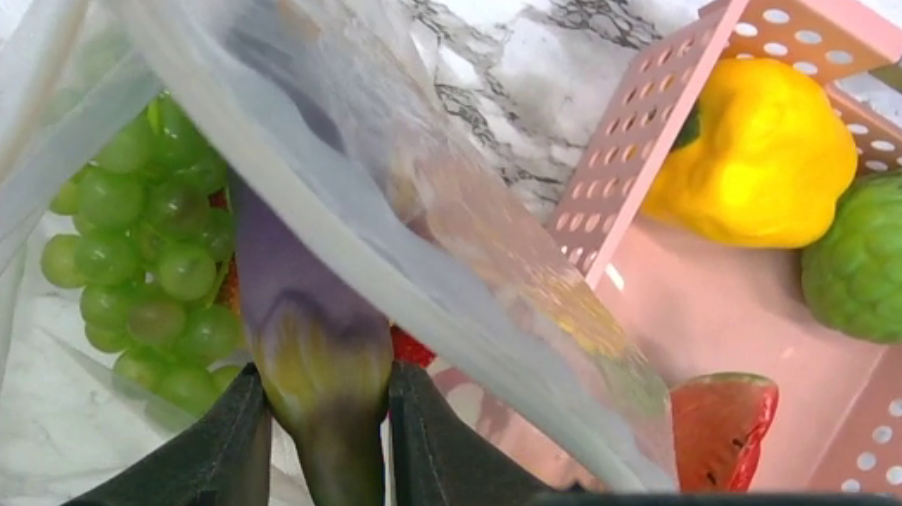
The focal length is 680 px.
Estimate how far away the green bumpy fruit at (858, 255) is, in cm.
29.1
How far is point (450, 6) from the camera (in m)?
0.292
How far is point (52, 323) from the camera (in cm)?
28.9
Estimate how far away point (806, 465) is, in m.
0.344
